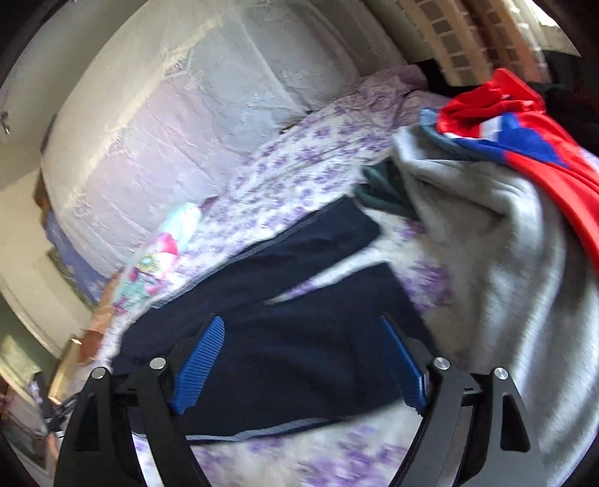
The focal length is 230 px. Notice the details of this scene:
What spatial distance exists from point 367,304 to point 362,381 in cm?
7.8

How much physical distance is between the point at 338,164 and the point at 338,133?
16.7 cm

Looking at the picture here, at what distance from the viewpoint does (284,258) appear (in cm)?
35.9

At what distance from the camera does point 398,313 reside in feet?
0.616

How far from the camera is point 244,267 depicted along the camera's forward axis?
15.77 inches

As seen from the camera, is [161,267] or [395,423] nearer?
[395,423]

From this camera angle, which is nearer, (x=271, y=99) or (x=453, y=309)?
(x=453, y=309)

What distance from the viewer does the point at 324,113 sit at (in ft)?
2.069

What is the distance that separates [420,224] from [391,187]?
77mm

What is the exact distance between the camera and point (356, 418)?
14.0 centimetres

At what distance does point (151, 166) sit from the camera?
778 millimetres

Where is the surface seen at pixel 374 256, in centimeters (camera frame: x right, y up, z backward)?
(8.6, -0.1, -26.4)

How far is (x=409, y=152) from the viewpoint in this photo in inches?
10.74

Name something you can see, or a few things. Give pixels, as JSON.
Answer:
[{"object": "grey fleece blanket", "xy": [487, 244]}]

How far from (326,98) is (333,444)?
32.69 inches

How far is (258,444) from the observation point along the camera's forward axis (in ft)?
0.519

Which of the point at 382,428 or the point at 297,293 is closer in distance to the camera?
the point at 382,428

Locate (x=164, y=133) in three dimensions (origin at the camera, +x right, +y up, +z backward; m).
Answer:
(-0.551, 0.491, -0.708)
